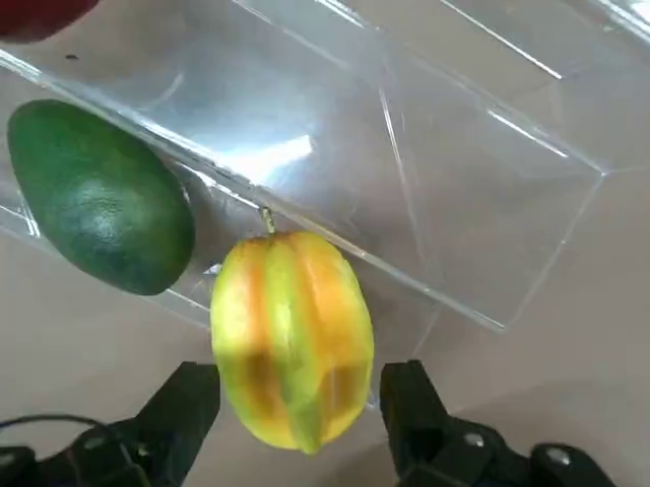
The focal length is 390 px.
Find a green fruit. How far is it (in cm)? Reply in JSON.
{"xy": [100, 199], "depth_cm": 15.0}
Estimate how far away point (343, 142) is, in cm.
23.6
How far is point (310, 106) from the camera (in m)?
0.232
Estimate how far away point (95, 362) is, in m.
0.245
